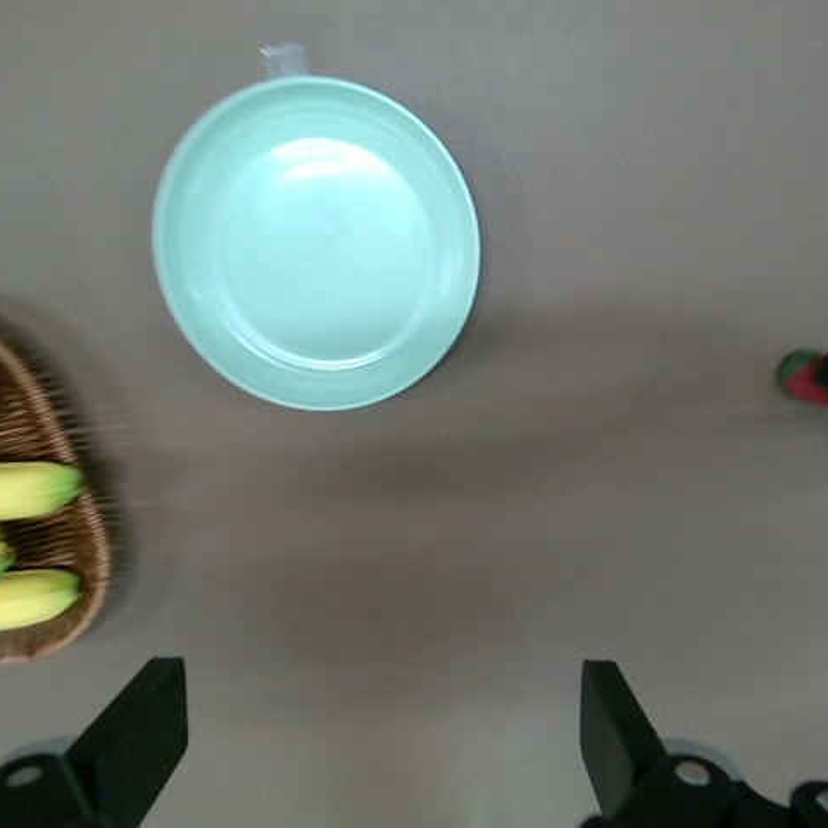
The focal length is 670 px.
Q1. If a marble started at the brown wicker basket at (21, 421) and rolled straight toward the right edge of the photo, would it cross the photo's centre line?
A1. yes

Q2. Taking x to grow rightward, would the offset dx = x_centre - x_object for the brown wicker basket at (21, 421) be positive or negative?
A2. positive

